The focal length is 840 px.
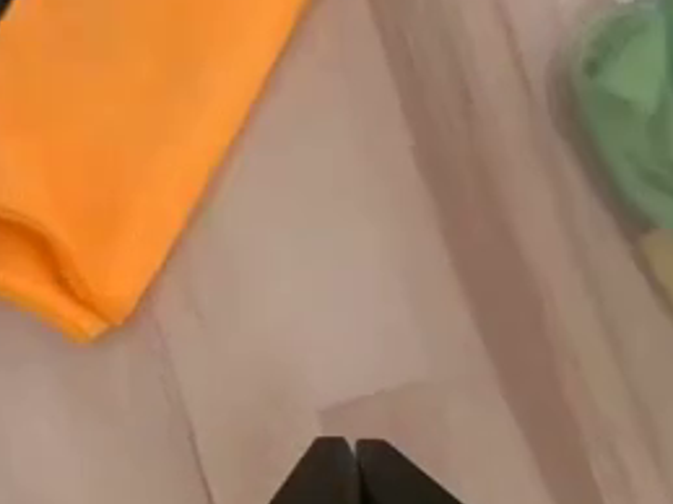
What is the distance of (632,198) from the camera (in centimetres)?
32.6

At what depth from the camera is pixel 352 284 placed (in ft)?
1.049

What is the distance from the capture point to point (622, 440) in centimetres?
32.1

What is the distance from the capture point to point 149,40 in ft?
1.010

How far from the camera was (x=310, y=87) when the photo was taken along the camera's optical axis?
0.332 metres

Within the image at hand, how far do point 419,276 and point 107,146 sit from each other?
0.412ft

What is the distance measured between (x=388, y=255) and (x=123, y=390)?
0.111m

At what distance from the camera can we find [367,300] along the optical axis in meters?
0.319

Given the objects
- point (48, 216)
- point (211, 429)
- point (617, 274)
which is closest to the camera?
point (48, 216)

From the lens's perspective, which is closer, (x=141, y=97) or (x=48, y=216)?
(x=48, y=216)

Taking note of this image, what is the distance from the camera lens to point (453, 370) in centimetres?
31.8

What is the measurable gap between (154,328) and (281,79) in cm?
10.8

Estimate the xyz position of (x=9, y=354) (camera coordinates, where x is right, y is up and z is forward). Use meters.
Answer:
(-0.121, -0.038, 0.300)

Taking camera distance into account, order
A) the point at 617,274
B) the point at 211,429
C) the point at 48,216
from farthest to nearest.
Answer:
the point at 617,274
the point at 211,429
the point at 48,216

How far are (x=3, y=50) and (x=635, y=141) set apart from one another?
23.0cm

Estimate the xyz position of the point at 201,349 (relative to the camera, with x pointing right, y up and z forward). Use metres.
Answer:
(-0.051, -0.036, 0.309)

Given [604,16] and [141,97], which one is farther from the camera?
[604,16]

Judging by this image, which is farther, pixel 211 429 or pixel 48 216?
pixel 211 429

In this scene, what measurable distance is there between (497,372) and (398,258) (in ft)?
0.187

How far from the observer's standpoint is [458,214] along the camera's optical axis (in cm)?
33.0

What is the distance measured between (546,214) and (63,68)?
0.190 m

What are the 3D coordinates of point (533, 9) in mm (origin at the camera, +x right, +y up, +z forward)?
(77, 95, 349)

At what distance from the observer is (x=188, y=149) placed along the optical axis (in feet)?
1.001
